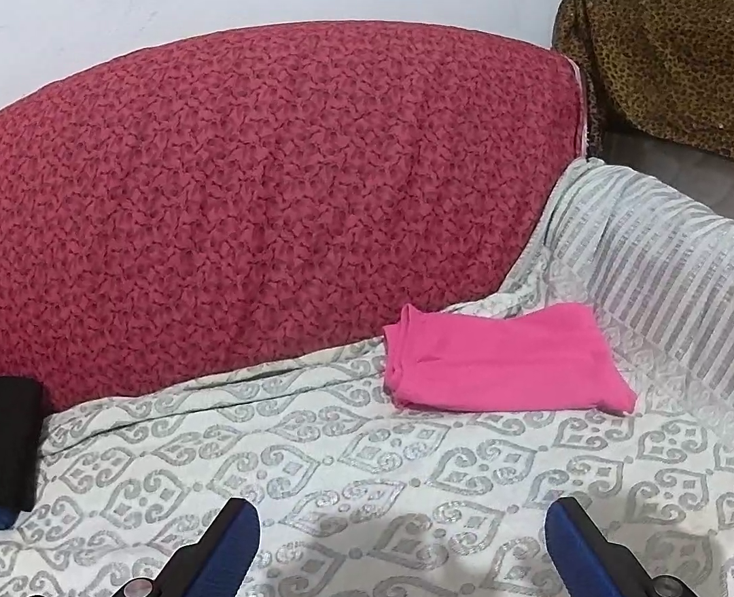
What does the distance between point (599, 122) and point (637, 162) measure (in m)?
0.140

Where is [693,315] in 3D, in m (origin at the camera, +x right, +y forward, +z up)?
(0.385, 0.388, 0.001)

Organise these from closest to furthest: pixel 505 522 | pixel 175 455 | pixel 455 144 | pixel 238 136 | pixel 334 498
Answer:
pixel 505 522, pixel 334 498, pixel 175 455, pixel 238 136, pixel 455 144

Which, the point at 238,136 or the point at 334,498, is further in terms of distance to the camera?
the point at 238,136

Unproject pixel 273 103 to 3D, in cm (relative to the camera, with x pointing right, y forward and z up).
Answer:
(-11.8, 47.5, 24.8)

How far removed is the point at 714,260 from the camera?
14.49 inches

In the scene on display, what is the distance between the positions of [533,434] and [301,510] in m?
0.248

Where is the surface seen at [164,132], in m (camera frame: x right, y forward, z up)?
(-0.251, 0.449, 0.217)

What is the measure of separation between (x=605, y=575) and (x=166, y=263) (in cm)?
52.3

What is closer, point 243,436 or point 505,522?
point 505,522

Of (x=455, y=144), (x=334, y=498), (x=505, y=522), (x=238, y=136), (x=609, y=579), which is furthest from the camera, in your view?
(x=455, y=144)

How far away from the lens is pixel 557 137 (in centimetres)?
58.9

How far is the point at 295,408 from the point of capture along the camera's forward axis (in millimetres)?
462

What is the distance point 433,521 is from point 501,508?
6.2 centimetres

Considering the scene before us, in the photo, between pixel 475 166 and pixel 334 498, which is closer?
pixel 334 498

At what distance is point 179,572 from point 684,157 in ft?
2.967

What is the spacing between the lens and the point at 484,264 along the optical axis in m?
0.597

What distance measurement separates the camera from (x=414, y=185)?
1.779 feet

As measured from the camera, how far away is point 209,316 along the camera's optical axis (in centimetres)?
51.0

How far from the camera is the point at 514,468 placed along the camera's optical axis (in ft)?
1.168

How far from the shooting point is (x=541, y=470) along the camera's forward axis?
348 mm

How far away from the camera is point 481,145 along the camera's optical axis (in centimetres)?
55.8

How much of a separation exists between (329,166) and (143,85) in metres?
0.278
